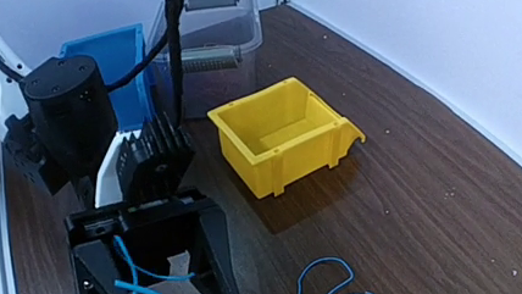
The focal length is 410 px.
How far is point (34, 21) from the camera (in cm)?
77.2
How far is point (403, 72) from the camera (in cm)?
70.8
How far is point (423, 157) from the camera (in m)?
0.538
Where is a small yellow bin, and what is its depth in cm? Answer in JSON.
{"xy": [315, 136], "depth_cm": 48.6}
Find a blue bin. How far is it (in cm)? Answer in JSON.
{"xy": [117, 50], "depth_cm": 71.1}
